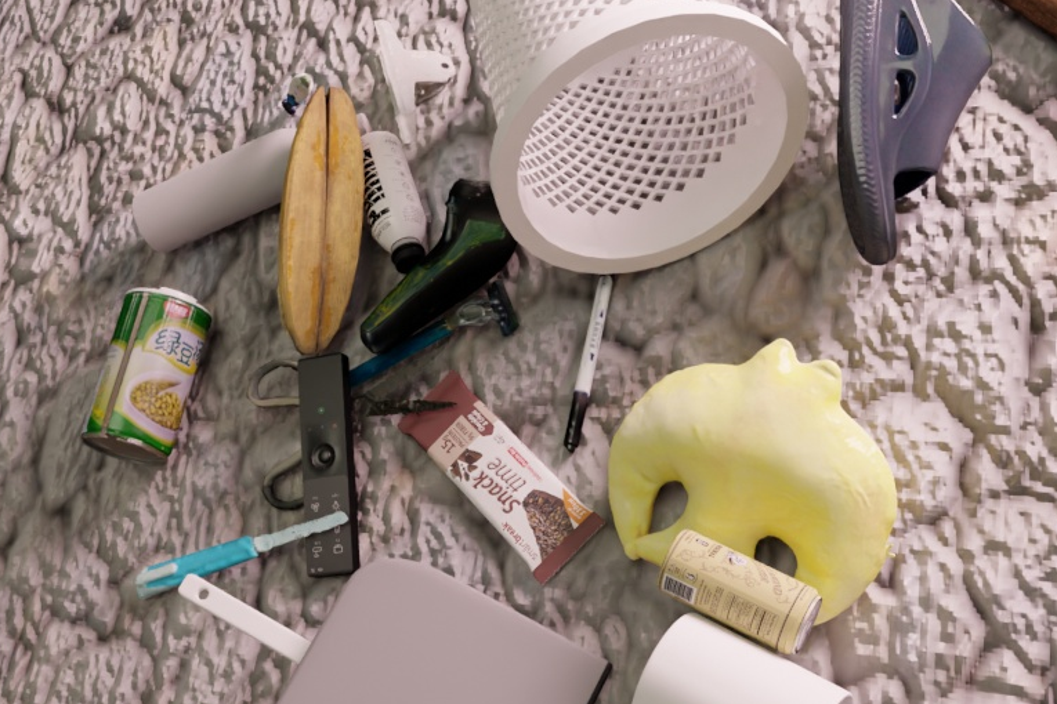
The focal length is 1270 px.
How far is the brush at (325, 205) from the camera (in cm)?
91.7
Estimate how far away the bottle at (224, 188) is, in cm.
98.7
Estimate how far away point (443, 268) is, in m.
0.842
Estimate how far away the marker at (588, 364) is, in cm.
82.9
